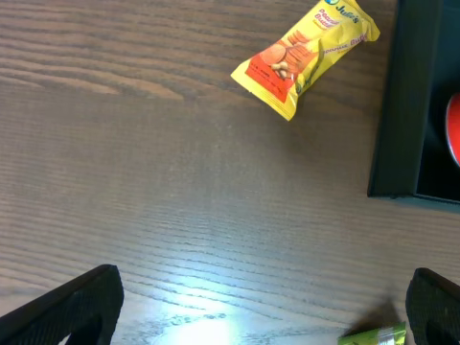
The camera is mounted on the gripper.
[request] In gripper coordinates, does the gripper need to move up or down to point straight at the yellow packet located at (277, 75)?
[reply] Up
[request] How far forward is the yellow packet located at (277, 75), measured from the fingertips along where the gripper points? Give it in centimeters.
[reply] Approx. 19.1 centimeters
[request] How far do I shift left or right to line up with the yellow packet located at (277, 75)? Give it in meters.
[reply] 0.013 meters to the right
